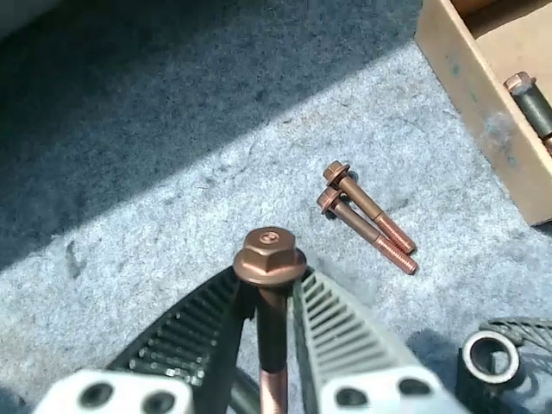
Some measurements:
Question: How far off is the surface at (467, 284) from whoever took this picture?
Answer: 0.24 m

Question: How far off is the surface at (305, 20) from whoever took this picture?
Answer: 0.30 m

Question: How far off is the surface at (17, 118) from whoever took this picture?
Answer: 0.33 m

